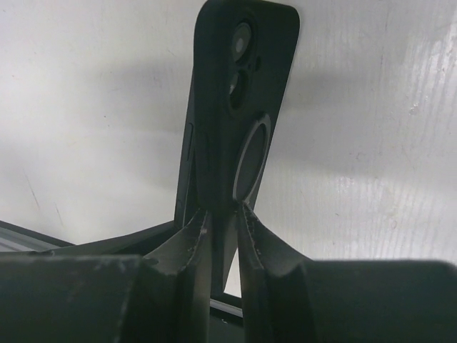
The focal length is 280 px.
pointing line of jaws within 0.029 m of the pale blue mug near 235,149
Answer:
I don't see the pale blue mug anywhere in the frame.
Give the pixel coordinates of a phone case.
Answer:
215,121
